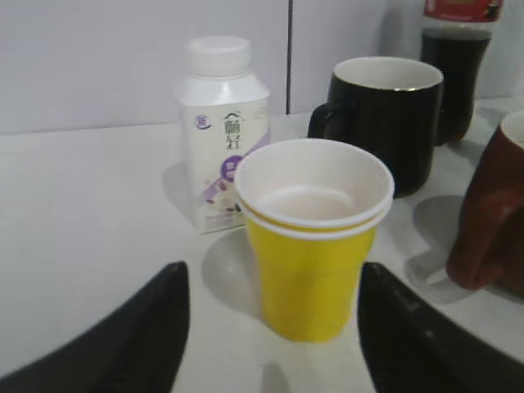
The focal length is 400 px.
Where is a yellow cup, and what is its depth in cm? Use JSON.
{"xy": [312, 238], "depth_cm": 15.5}
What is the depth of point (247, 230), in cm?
18.1
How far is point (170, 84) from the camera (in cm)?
42.8
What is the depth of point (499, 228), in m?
0.19
